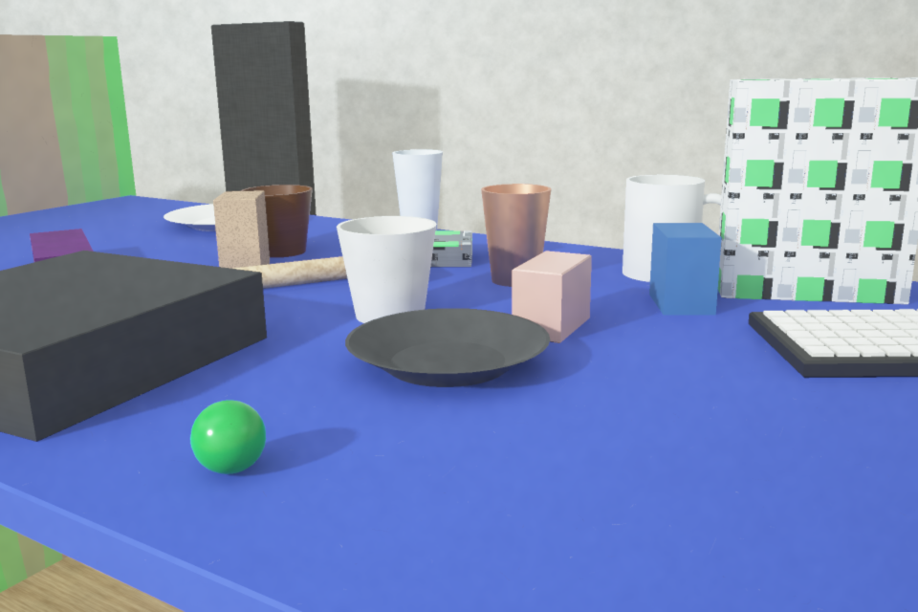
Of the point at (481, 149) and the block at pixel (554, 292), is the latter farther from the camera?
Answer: No.
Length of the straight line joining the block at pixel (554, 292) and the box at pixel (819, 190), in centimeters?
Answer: Roughly 29 centimeters.
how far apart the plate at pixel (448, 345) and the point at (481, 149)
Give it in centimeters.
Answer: Roughly 262 centimeters.
